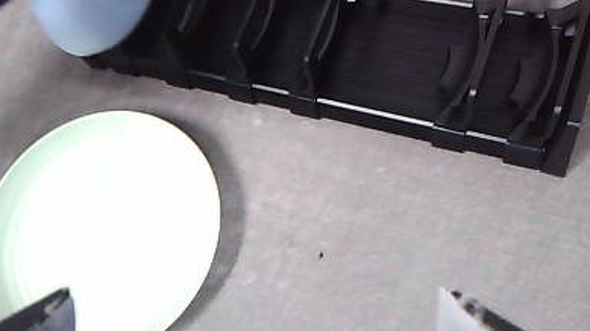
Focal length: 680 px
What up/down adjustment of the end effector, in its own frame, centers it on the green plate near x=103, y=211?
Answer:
15.4 centimeters down
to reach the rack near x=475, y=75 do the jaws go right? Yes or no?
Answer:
yes
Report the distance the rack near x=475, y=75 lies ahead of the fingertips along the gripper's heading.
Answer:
32.3 centimeters
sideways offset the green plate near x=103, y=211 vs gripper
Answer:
13.2 centimeters to the left
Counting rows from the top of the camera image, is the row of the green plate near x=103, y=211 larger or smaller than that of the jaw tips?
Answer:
smaller
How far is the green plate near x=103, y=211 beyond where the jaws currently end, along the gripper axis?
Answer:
38.7 centimeters
